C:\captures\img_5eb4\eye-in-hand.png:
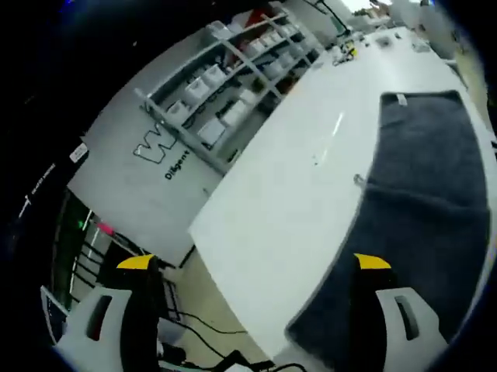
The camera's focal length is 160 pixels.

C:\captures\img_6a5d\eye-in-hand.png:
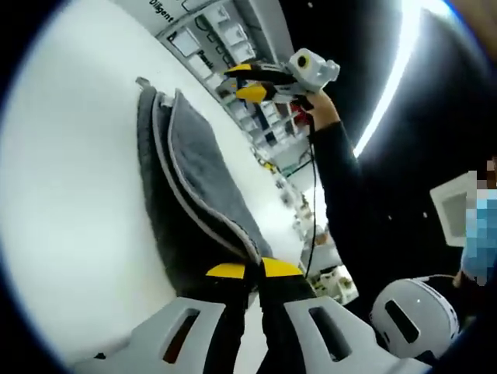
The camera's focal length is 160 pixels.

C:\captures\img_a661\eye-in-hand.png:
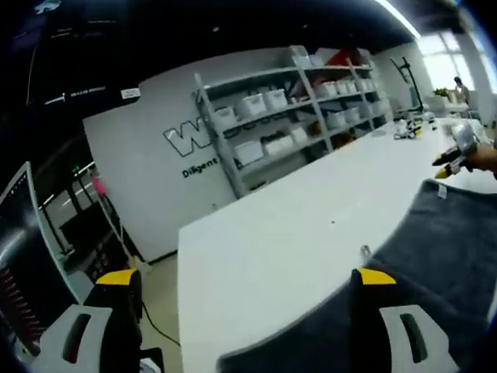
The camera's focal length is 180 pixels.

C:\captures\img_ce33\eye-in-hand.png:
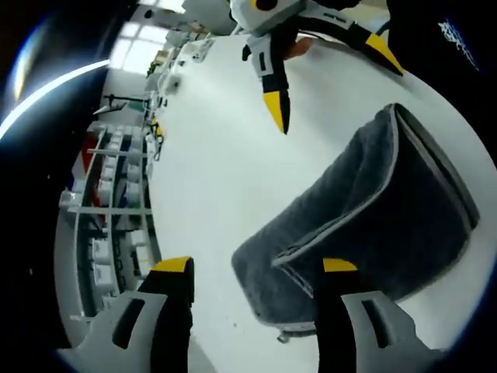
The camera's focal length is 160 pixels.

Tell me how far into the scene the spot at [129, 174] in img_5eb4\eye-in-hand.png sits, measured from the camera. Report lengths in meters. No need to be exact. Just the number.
1.9
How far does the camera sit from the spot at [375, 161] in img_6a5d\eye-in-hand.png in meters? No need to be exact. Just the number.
3.1
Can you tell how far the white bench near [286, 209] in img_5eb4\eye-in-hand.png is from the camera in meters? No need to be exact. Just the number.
0.5
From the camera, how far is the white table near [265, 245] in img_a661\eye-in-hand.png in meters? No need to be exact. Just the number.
0.5
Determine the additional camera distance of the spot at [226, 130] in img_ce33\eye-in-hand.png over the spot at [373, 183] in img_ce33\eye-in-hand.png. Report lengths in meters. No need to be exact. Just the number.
0.2
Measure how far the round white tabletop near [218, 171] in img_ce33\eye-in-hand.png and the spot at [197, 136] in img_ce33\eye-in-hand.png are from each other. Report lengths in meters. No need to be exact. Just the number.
0.2
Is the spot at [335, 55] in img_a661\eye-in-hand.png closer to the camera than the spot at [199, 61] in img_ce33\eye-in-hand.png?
nope
